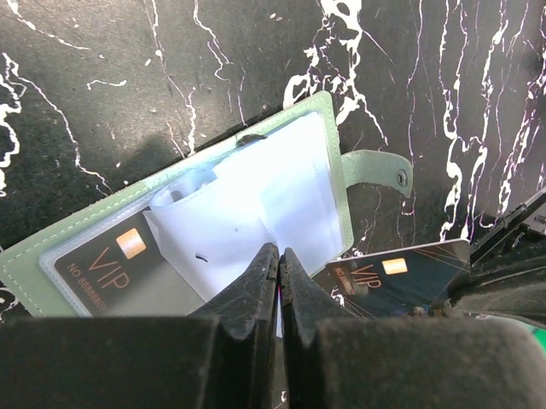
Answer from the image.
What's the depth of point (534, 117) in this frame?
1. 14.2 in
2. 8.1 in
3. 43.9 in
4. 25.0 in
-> 1
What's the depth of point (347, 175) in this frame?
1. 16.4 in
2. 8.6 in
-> 2
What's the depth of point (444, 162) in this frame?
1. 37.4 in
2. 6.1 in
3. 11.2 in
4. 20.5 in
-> 3
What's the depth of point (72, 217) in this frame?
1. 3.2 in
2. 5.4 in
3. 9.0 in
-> 2
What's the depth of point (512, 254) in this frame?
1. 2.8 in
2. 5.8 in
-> 2
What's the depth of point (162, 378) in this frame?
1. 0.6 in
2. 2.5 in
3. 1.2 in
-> 3
